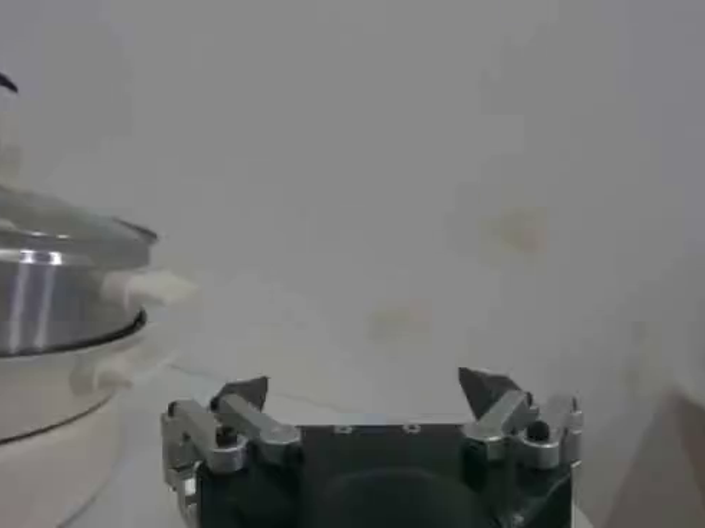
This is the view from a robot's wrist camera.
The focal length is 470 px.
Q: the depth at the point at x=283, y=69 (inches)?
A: 26.0in
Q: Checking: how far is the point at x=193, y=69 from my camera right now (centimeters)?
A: 66.3cm
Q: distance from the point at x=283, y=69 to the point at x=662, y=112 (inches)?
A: 20.9in
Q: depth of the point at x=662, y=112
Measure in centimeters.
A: 65.4cm
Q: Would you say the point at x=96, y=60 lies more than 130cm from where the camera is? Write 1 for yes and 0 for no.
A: 0
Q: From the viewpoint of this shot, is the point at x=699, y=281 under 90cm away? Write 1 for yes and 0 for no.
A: 1
